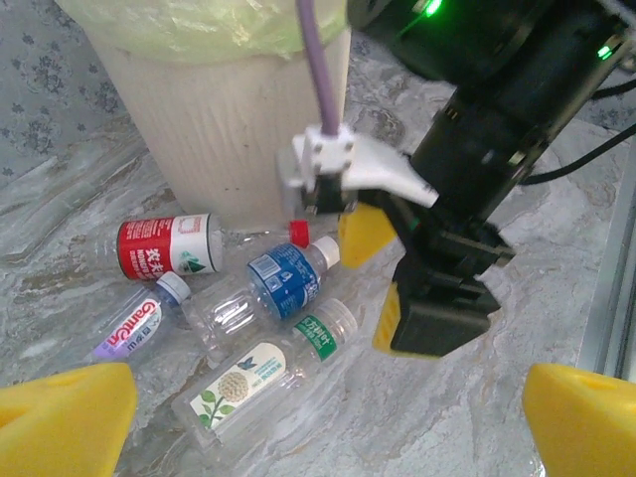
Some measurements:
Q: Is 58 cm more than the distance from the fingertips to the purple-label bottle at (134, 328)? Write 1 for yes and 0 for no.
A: 1
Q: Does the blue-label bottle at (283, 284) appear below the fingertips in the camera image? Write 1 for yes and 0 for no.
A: 0
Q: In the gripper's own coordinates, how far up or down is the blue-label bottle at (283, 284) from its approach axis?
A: down 11.9 cm
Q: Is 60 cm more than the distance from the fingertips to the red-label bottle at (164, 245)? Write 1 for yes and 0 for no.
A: 1
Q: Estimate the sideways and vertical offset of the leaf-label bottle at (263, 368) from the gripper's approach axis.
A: left 5.0 cm / down 15.2 cm
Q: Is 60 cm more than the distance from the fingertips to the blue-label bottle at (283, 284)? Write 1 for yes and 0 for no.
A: 1
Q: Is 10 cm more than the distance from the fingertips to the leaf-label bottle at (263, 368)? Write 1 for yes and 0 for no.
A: 0
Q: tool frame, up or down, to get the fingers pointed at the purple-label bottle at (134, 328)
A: down
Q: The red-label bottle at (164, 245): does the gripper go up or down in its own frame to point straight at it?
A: down
